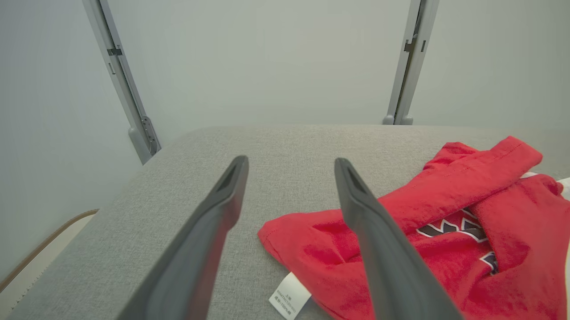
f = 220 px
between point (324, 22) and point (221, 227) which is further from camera point (324, 22)
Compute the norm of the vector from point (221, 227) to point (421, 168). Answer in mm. 330
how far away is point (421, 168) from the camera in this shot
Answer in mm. 319
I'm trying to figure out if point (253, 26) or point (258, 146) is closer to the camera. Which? point (258, 146)
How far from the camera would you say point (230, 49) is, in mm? 732
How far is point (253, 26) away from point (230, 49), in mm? 107
